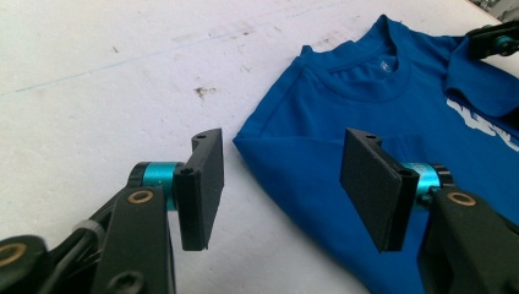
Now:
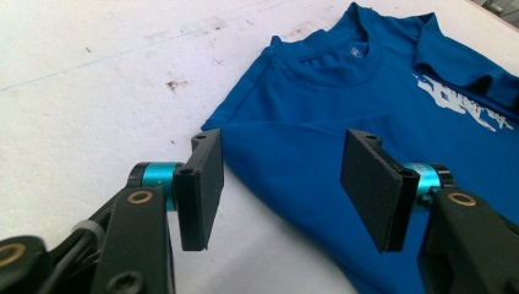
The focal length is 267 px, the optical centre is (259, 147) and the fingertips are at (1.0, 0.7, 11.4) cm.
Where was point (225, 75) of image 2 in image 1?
[254, 84]
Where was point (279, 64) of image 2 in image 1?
[310, 75]
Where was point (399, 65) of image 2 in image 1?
[428, 82]
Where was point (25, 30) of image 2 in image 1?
[52, 25]
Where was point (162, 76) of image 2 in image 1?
[190, 81]
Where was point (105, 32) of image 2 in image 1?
[133, 32]
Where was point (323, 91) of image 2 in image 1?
[353, 105]
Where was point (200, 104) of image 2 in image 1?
[229, 113]
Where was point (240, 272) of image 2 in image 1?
out of view
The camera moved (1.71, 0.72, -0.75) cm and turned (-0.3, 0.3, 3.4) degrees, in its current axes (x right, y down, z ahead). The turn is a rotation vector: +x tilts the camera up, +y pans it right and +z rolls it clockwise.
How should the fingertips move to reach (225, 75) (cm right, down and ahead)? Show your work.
Match in image 1: (254, 84)
Lens distortion: small
Without the rotation = (254, 84) rotated by (0.3, -0.3, -3.4) degrees = (249, 83)
Disparity in x = 249 - 225 = 24 px
Pixels from centre = 249 - 259 = -10 px
Depth = (focal length * move right - pixels from centre * move ahead) / disparity = (267 * 1.71 - (-10) * (-0.75)) / 24 = (456.57 - 7.5) / 24 = 449.07 / 24 = 18.7 cm
Right of the camera = (x - centre x) * depth / focal length = (225 - 259) * 18.7 / 267 = -2.4 cm
Down from the camera = (y - centre y) * depth / focal length = (75 - 147) * 18.7 / 267 = -5.0 cm
Offset = (right, down, depth) - fingertips = (-2.4, -5.0, 18.7) - (1.0, 0.7, 11.4) = (-3.4, -5.7, 7.3) cm
Would the fingertips close on that exact spot? no
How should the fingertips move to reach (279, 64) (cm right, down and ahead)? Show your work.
Match in image 1: (310, 75)
Lens distortion: small
Without the rotation = (310, 75) rotated by (0.3, -0.3, -3.4) degrees = (304, 71)
Disparity in x = 304 - 279 = 25 px
Pixels from centre = 304 - 259 = 45 px
Depth = (focal length * move right - pixels from centre * move ahead) / disparity = (267 * 1.71 - 45 * (-0.75)) / 25 = (456.57 - (-33.75)) / 25 = 490.32 / 25 = 19.6 cm
Right of the camera = (x - centre x) * depth / focal length = (279 - 259) * 19.6 / 267 = 1.5 cm
Down from the camera = (y - centre y) * depth / focal length = (64 - 147) * 19.6 / 267 = -6.1 cm
Offset = (right, down, depth) - fingertips = (1.5, -6.1, 19.6) - (1.0, 0.7, 11.4) = (0.5, -6.8, 8.2) cm
Would the fingertips close on that exact spot? no
